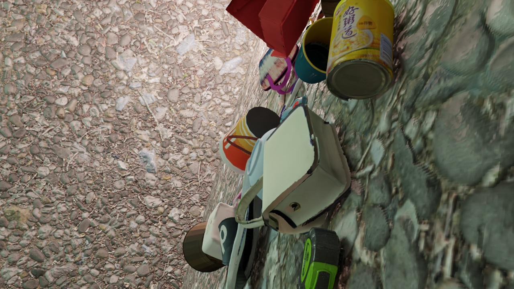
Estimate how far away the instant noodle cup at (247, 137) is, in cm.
83.0
